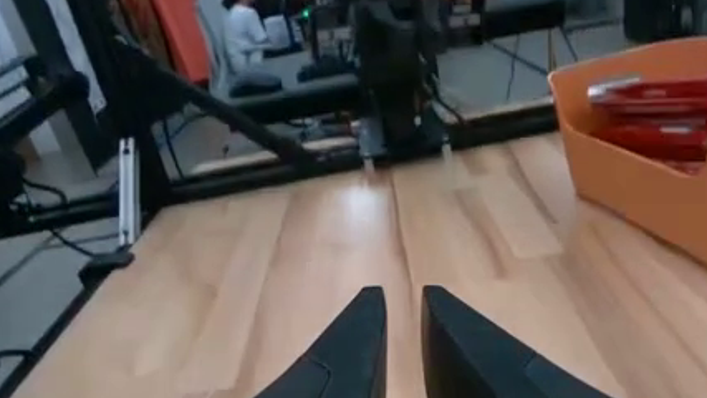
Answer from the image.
Query: If you measured straight from the surface at (429, 229) to the surface at (177, 236) with a ruler, what would you get?
Result: 32.4 centimeters
Query: I'd like to know which is nearer the camera: the surface at (429, 229) or the surface at (542, 332).
Result: the surface at (542, 332)
Query: Estimate the real-world distance between the surface at (649, 24) and the surface at (542, 332).
Result: 503.2 centimeters
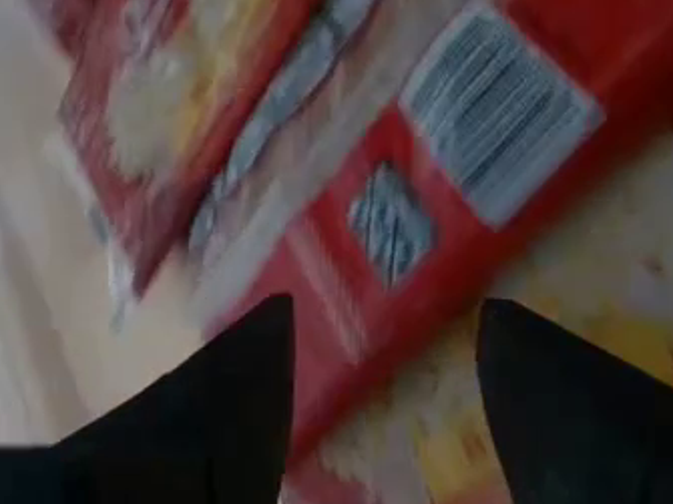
Query: If you measured straight from the surface at (153, 125) to the surface at (87, 113) with a ruler, what would you get?
Result: 4.3 centimeters
Query: I'd like to know which is nearer the camera: the surface at (87, 113) or the surface at (523, 207).
Result: the surface at (523, 207)
Query: Estimate the real-world distance between the surface at (569, 338) and the surface at (541, 426).
Result: 1.3 centimeters
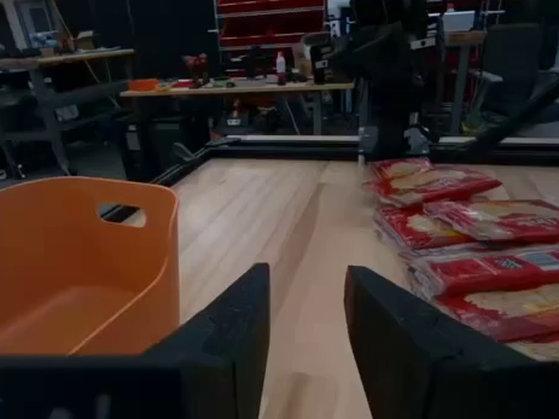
Query: If you measured straight from the surface at (257, 93) to the surface at (314, 62) with a ruler, what would you get?
Result: 260.0 centimeters
Query: I'd like to know which is nearer the camera: the surface at (314, 62) or the surface at (76, 234).
Result: the surface at (76, 234)
Query: Estimate the real-world distance between the surface at (211, 313) and the surface at (76, 234).
Result: 36.7 centimeters
